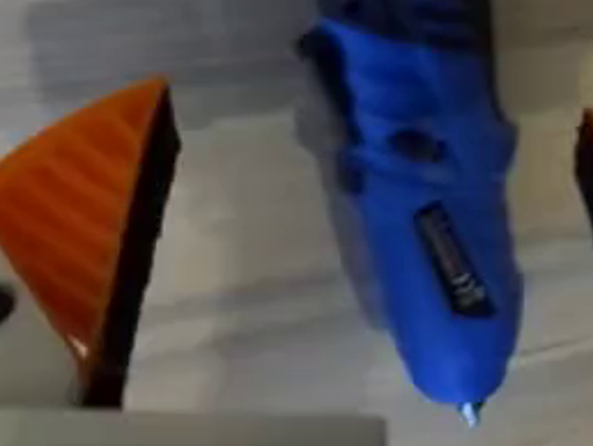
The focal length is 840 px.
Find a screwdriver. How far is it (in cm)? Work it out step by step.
Location: (405, 106)
Opposite edges: (330, 123), (495, 92)
Apparent size = √((495 - 330)² + (123 - 92)²) = 168 px
Real size ≈ 4.8 cm
Distance = focal length × real size / apparent size = 840 × 4.8 / 168 = 24.0 cm
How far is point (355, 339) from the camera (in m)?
0.316
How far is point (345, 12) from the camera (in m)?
0.217
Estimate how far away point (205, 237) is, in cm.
27.6
